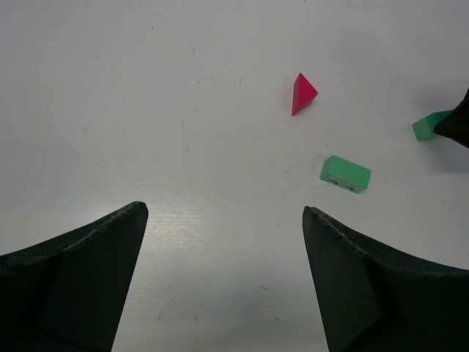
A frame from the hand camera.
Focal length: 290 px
Q1. Would a robot that believes the notched green block at column 339, row 171 is further left than the long green block at column 423, row 127 in this view be mistaken?
A1. no

Q2. Sorting the long green block at column 423, row 127 and the notched green block at column 339, row 171 by pixel x in ascending order, which comes first, the long green block at column 423, row 127 or the notched green block at column 339, row 171?
A2. the notched green block

